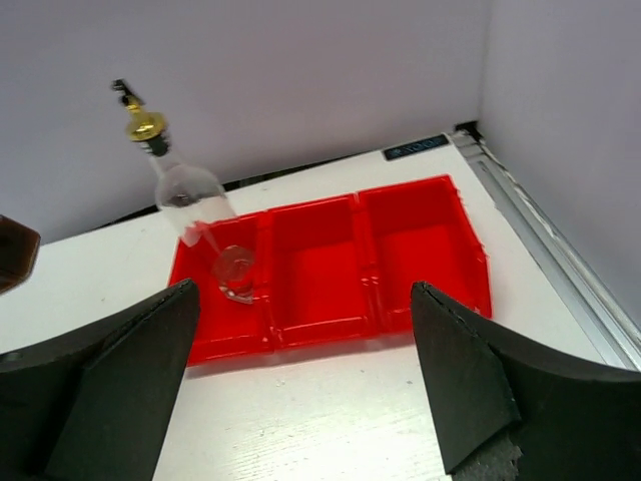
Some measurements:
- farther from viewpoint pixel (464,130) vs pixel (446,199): Pixel (464,130)
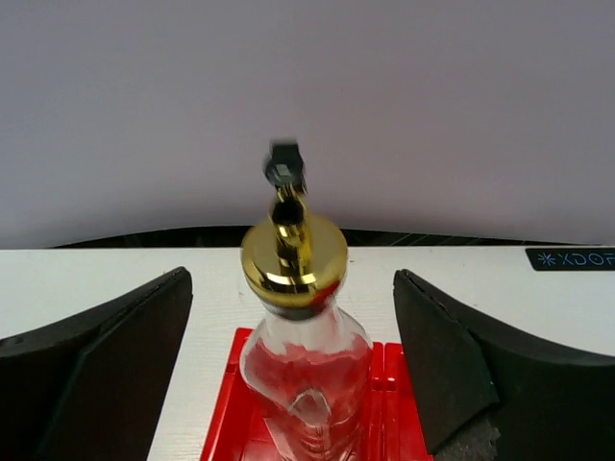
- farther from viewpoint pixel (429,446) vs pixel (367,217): Pixel (367,217)
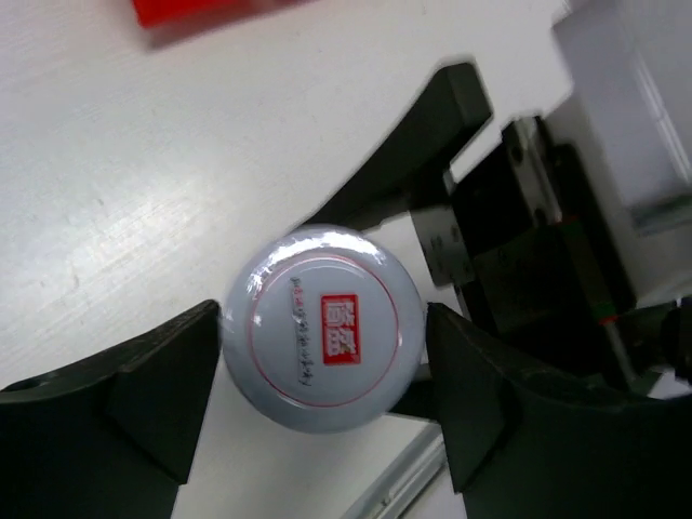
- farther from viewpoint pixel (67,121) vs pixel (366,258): Pixel (67,121)
